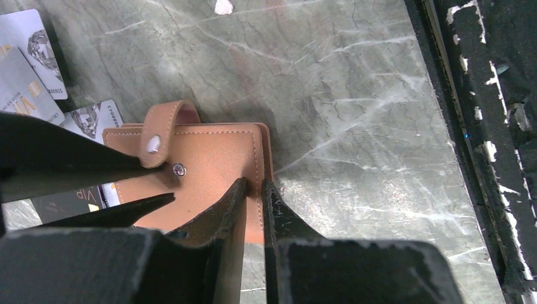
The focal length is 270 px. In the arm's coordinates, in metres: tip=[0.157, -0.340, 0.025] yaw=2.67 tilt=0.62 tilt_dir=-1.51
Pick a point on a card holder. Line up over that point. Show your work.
Card holder: pixel (220, 151)
Where the gripper would land: (266, 175)
Gap right in the picture ≈ -0.020 m
Gap up in the picture ≈ 0.018 m
Picture right, in the arm's axes = (cos(yaw), sin(yaw)) = (cos(2.67), sin(2.67)) = (-0.891, 0.454)
Picture up, in the arm's axes = (-sin(yaw), cos(yaw)) = (-0.454, -0.891)
Move = gap right × picture right + gap up × picture up = -0.020 × (-0.891, 0.454) + 0.018 × (-0.454, -0.891) = (0.010, -0.025) m
New position = tip + move = (0.157, -0.340) + (0.010, -0.025) = (0.167, -0.365) m
Distance to move = √(0.010² + (-0.025)²) = 0.027 m
Lined up already (within 0.02 m)? 0.027 ≥ 0.02, so no
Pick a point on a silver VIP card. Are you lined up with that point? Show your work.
Silver VIP card: pixel (26, 99)
Where the gripper would land: (266, 175)
Gap right in the picture ≈ -0.176 m
Gap up in the picture ≈ 0.036 m
Picture right, in the arm's axes = (cos(yaw), sin(yaw)) = (cos(2.67), sin(2.67)) = (-0.891, 0.454)
Picture up, in the arm's axes = (-sin(yaw), cos(yaw)) = (-0.454, -0.891)
Move = gap right × picture right + gap up × picture up = -0.176 × (-0.891, 0.454) + 0.036 × (-0.454, -0.891) = (0.140, -0.112) m
New position = tip + move = (0.157, -0.340) + (0.140, -0.112) = (0.297, -0.452) m
Distance to move = √(0.140² + (-0.112)²) = 0.179 m
Lined up (within 0.02 m)? 0.179 ≥ 0.02, so no
